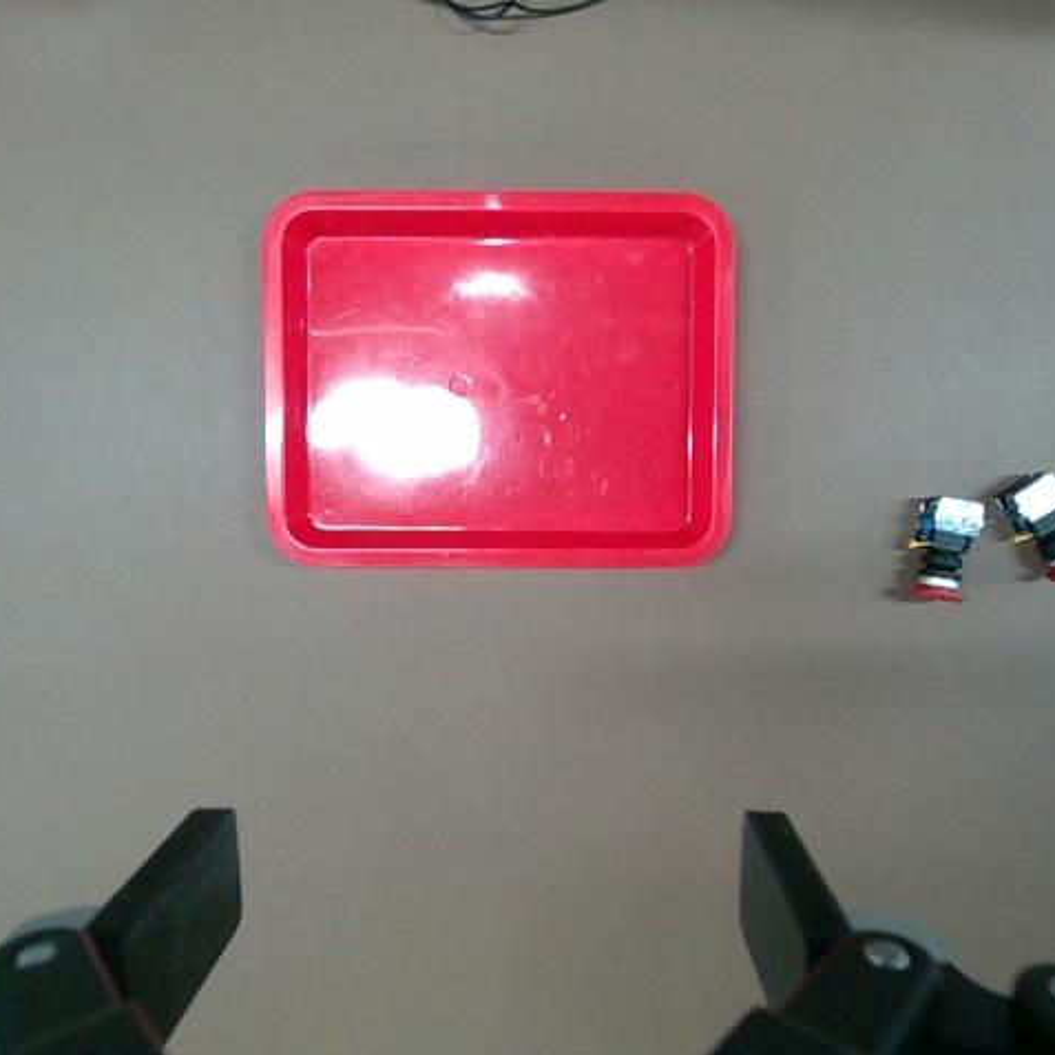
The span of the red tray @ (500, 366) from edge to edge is 33.1cm.
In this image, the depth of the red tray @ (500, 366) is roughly 63.4cm.
